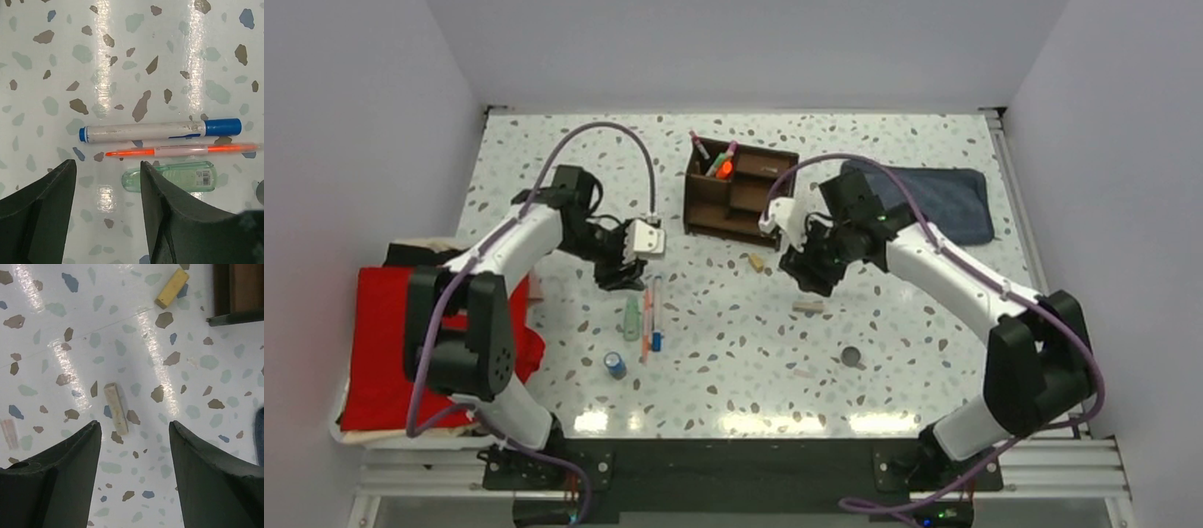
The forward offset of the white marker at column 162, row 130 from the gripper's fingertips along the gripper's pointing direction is 5 cm.
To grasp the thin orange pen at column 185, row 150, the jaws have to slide right.
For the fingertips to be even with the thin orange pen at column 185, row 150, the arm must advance 4 cm.
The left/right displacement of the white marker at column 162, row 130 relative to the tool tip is 5 cm to the right.
